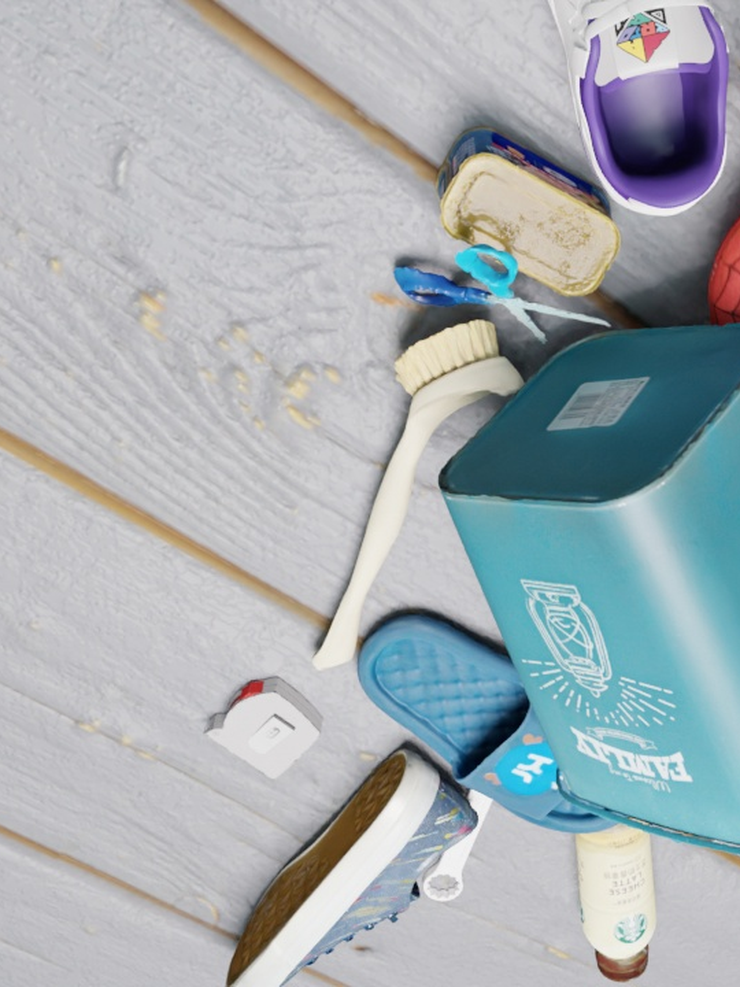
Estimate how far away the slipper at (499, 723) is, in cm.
83.3
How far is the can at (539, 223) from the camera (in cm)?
68.3
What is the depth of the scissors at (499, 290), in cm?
69.6
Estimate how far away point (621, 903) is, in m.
0.89
